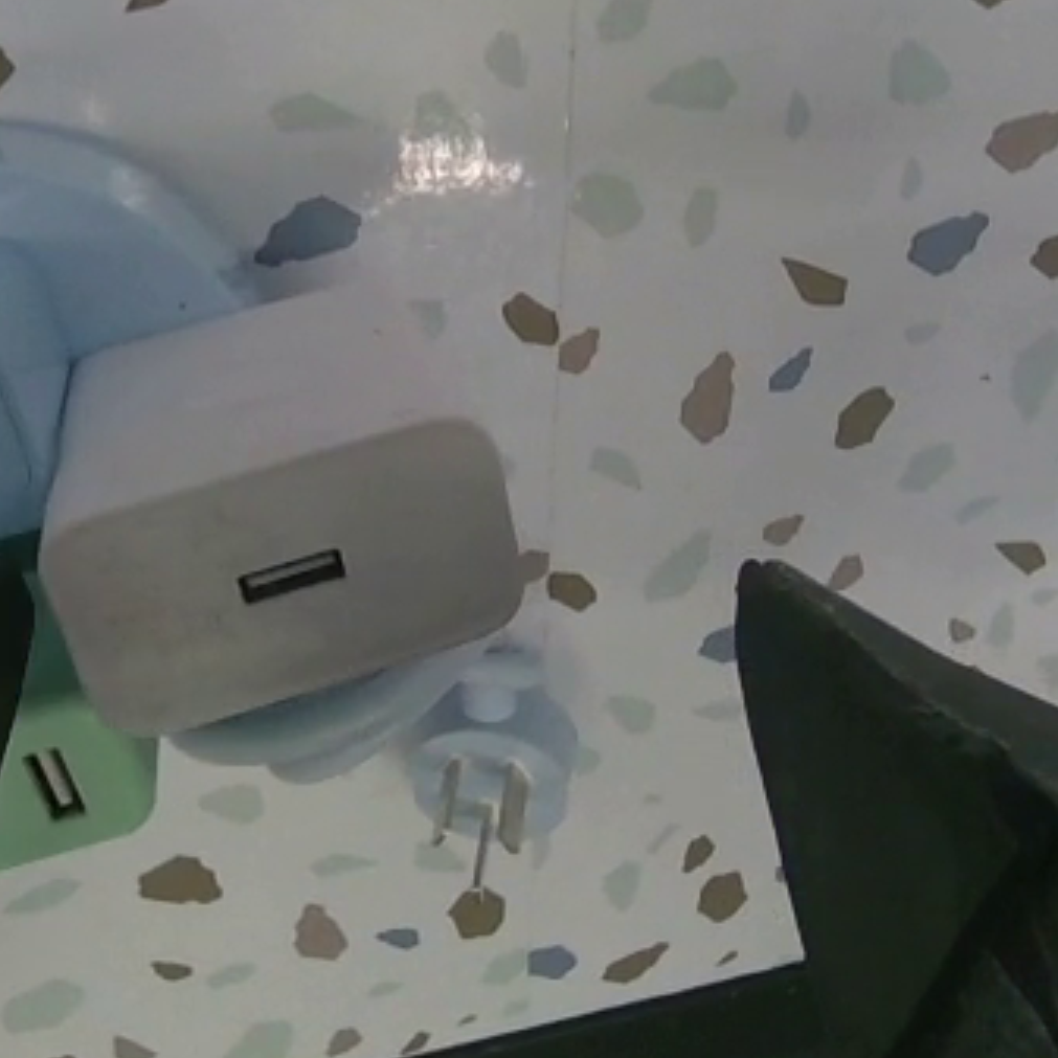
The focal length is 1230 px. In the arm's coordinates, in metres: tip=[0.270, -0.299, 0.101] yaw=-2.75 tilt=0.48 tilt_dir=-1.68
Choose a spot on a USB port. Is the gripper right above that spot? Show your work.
USB port: pixel (321, 566)
Going straight down, the gripper lands at: (376, 588)
Gap right in the image ~ -0.007 m
Gap up in the image ~ 0.004 m
Image right, in the arm's axes = (cos(yaw), sin(yaw)) = (cos(-2.75), sin(-2.75)) = (-0.924, -0.382)
Image up, in the arm's axes = (-sin(yaw), cos(yaw)) = (0.382, -0.924)
Move = gap right * image right + gap up * image up = -0.007 * (-0.924, -0.382) + 0.004 * (0.382, -0.924) = (0.008, -0.001) m
Goal = tip + move = (0.270, -0.299) + (0.008, -0.001) = (0.278, -0.300) m
Distance to move = sqrt(0.008**2 + (-0.001)**2) = 0.008 m
Lined up (within 0.02 m)? 0.008 < 0.02, so yes
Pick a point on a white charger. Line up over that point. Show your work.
White charger: pixel (280, 519)
Going straight down, the gripper lands at: (376, 588)
Gap right in the image ~ -0.012 m
Gap up in the image ~ 0.011 m
Image right, in the arm's axes = (cos(yaw), sin(yaw)) = (cos(-2.75), sin(-2.75)) = (-0.924, -0.382)
Image up, in the arm's axes = (-sin(yaw), cos(yaw)) = (0.382, -0.924)
Move = gap right * image right + gap up * image up = -0.012 * (-0.924, -0.382) + 0.011 * (0.382, -0.924) = (0.015, -0.006) m
Goal = tip + move = (0.270, -0.299) + (0.015, -0.006) = (0.285, -0.305) m
Distance to move = sqrt(0.015**2 + (-0.006)**2) = 0.016 m
Already lined up (within 0.02 m)? 0.016 < 0.02, so yes
